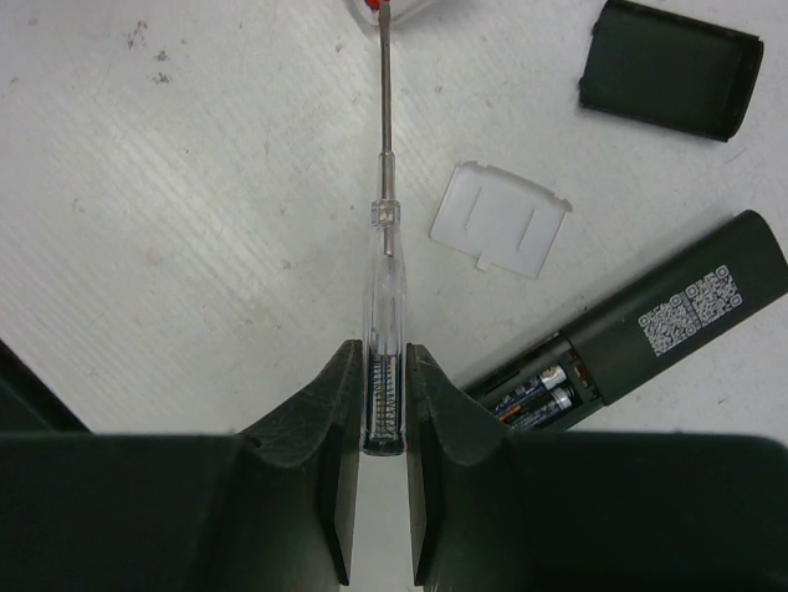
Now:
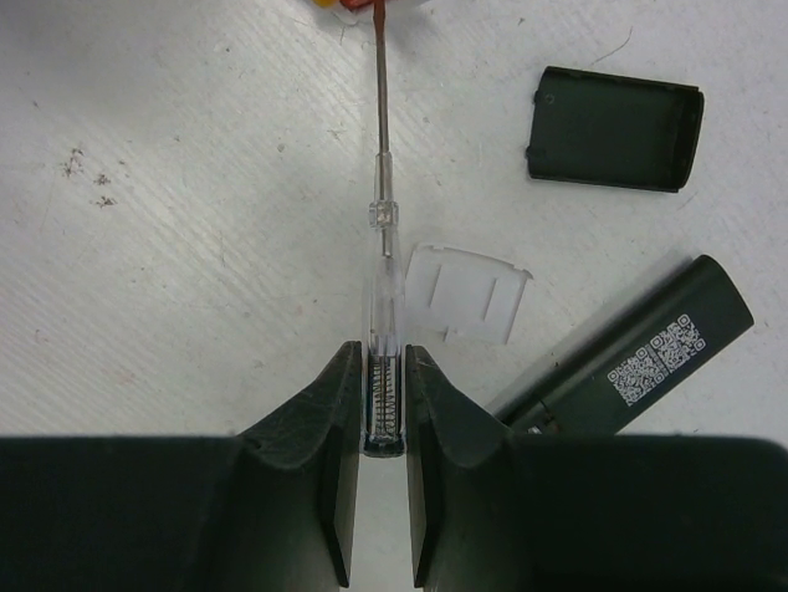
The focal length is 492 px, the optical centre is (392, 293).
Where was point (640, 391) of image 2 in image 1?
[670, 341]
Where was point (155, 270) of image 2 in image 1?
[200, 154]
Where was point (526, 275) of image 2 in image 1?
[565, 208]
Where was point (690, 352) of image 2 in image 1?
[725, 307]
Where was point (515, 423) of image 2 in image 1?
[537, 360]
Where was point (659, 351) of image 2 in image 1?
[693, 301]
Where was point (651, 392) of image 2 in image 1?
[682, 344]
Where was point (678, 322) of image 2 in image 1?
[715, 273]
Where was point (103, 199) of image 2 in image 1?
[160, 76]
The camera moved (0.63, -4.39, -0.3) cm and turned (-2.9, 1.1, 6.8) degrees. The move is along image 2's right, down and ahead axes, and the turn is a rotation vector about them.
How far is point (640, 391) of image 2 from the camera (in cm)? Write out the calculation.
Match in image 1: (670, 341)
Lens distortion: small
Without the rotation = (670, 341) rotated by (2.9, -1.1, -6.8) degrees = (659, 283)
Disparity in y = 283 − 391 = -108 px
Pixels from centre = 283 − 293 = -10 px
Depth = (focal length × move down − pixels from centre × move ahead) ÷ disparity = (492 × (-4.39) − (-10) × (-0.3)) ÷ (-108) = (-2159.88 − 3) ÷ (-108) = -2162.88 ÷ (-108) = 20.0 cm
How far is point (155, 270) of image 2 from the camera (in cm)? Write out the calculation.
Match in image 1: (200, 154)
Lens distortion: small
Without the rotation = (200, 154) rotated by (2.9, -1.1, -6.8) degrees = (169, 151)
Disparity in y = 151 − 270 = -119 px
Pixels from centre = 151 − 293 = -142 px
Depth = (focal length × move down − pixels from centre × move ahead) ÷ disparity = (492 × (-4.39) − (-142) × (-0.3)) ÷ (-119) = (-2159.88 − 42.6) ÷ (-119) = -2202.48 ÷ (-119) = 18.5 cm
